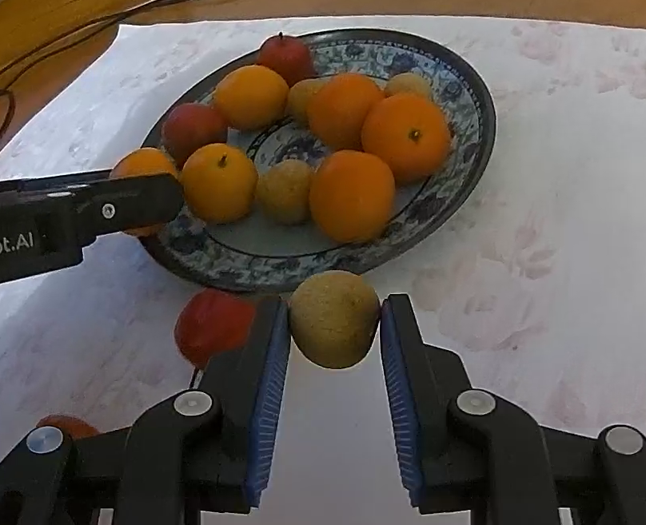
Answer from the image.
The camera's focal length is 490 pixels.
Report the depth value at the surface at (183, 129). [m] 0.223 meters, roughly.
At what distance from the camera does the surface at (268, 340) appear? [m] It's 0.103 meters away.
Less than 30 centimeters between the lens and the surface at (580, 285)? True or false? True
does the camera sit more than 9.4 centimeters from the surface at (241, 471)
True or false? False
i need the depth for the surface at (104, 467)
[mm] Somewhere near 71 millimeters.
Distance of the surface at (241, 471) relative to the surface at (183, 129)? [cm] roughly 18.5 centimeters
